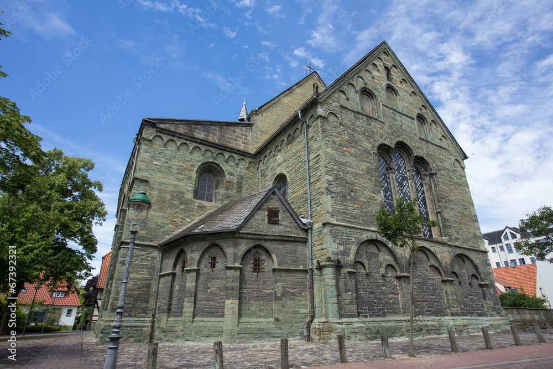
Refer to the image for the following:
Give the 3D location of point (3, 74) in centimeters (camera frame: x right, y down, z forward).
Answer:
(-656, -263, 748)

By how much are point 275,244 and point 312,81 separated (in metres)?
15.4

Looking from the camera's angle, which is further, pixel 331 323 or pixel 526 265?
pixel 526 265

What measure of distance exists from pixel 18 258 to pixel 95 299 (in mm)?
17173

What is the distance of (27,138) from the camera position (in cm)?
766

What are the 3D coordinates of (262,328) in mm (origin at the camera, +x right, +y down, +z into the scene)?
(-451, 4785, 10375)

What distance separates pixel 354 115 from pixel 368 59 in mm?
4489

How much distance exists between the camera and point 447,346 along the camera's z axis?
9.48 metres

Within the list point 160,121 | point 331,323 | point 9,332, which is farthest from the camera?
point 9,332

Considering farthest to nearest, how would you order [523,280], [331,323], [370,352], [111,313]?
[523,280]
[111,313]
[331,323]
[370,352]

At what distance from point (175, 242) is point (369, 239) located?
767 cm

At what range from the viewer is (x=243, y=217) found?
11.6m

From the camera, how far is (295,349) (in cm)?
873

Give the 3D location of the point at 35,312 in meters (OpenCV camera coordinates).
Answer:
(-22.65, 11.99, 29.25)

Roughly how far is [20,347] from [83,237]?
8.84 meters

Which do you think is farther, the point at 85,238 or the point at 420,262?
the point at 85,238

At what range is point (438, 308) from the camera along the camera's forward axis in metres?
13.1

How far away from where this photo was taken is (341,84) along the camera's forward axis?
1502 cm

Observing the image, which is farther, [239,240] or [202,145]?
[202,145]

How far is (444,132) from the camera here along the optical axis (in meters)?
18.9

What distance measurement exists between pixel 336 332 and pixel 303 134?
8.31 m

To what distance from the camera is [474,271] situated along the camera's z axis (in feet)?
50.1

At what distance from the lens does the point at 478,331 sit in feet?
44.4
